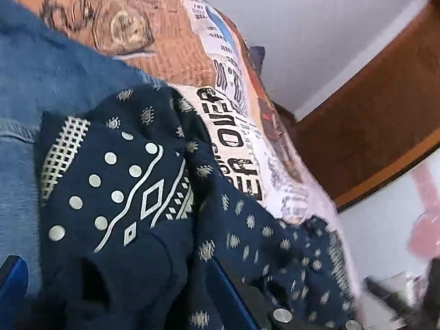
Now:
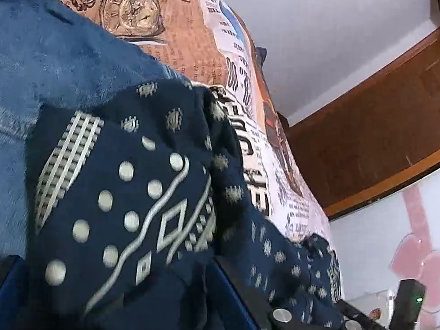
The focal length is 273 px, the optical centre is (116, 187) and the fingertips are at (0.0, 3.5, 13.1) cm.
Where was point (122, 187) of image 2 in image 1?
[108, 171]
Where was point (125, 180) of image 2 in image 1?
[110, 166]
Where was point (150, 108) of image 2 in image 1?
[130, 109]
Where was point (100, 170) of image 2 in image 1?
[89, 158]
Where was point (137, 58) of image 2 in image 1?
[121, 70]
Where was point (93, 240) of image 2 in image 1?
[86, 211]
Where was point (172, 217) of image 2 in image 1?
[151, 192]
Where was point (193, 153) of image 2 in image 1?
[167, 141]
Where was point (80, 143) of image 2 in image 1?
[72, 139]
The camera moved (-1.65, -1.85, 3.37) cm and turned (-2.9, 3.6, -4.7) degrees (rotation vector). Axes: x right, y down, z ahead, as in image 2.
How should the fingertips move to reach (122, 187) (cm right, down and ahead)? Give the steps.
Same point in image 1: (108, 171)
Lens distortion: small
Corrected for the turn = (108, 171) rotated by (2.9, -3.6, 4.7) degrees = (93, 156)
Parallax in y = 156 − 187 = -31 px
Pixels from centre = 156 − 187 = -31 px
Depth = (focal length × move down − pixels from centre × move ahead) ÷ parallax = (273 × (-1.85) − (-31) × 3.37) ÷ (-31) = (-505.05 − (-104.47)) ÷ (-31) = -400.58 ÷ (-31) = 12.9 cm
Right of the camera = (x − centre x) × depth ÷ focal length = (122 − 116) × 12.9 ÷ 273 = 0.3 cm
Down from the camera = (y − centre y) × depth ÷ focal length = (187 − 187) × 12.9 ÷ 273 = 0.0 cm
Offset = (right, down, depth) − fingertips = (0.3, 0.0, 12.9) − (0.0, 3.5, 13.1) = (0.3, -3.5, -0.2) cm
Between the fingers? no
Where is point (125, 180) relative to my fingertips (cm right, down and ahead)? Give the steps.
Same point in image 1: (110, 166)
Lens distortion: small
Corrected for the turn = (110, 166) rotated by (2.9, -3.6, 4.7) degrees = (95, 151)
Parallax in x = 95 − 125 = -30 px
Pixels from centre = 95 − 116 = -21 px
Depth = (focal length × move right − pixels from centre × move ahead) ÷ parallax = (273 × (-1.65) − (-21) × 3.37) ÷ (-30) = (-450.45 − (-70.77)) ÷ (-30) = -379.68 ÷ (-30) = 12.7 cm
Right of the camera = (x − centre x) × depth ÷ focal length = (125 − 116) × 12.7 ÷ 273 = 0.4 cm
Down from the camera = (y − centre y) × depth ÷ focal length = (180 − 187) × 12.7 ÷ 273 = -0.3 cm
Offset = (right, down, depth) − fingertips = (0.4, -0.3, 12.7) − (0.0, 3.5, 13.1) = (0.4, -3.8, -0.4) cm
Between the fingers? no
